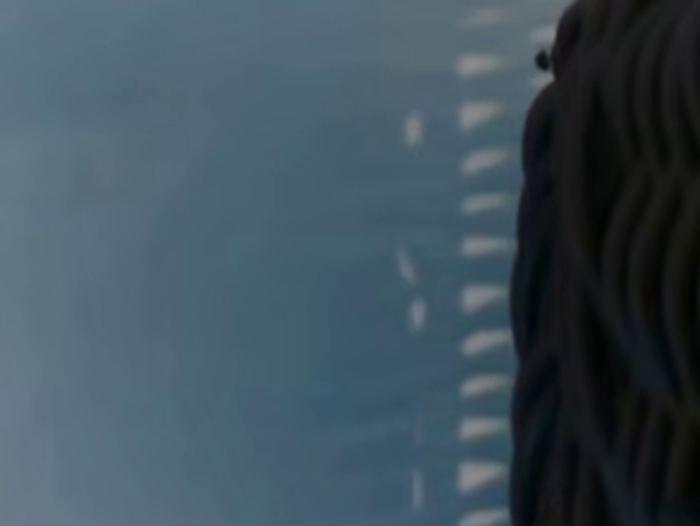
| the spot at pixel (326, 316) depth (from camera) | 14.9 centimetres. |
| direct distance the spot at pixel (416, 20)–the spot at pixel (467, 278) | 3.3 centimetres. |
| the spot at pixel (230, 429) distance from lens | 14.5 centimetres. |
